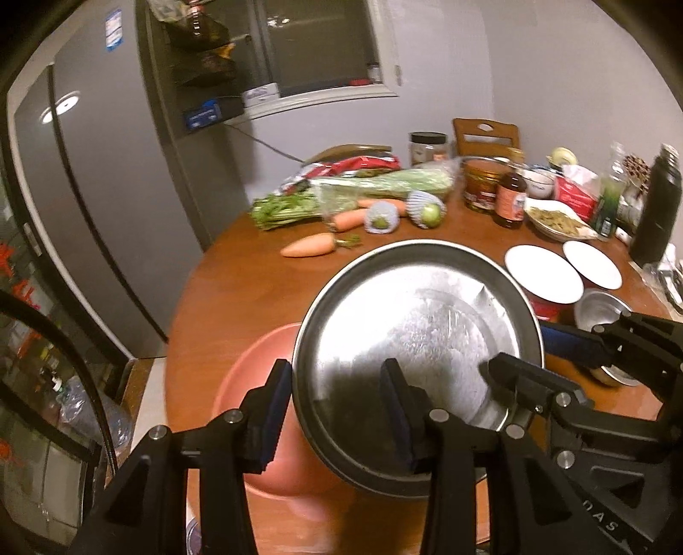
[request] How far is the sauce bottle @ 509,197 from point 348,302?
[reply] My estimate is 0.418m.
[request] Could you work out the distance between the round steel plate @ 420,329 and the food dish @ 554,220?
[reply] Estimated: 0.490m.
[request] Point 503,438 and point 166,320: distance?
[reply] Just about 1.332m.
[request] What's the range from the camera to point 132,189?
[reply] Estimated at 0.628m.
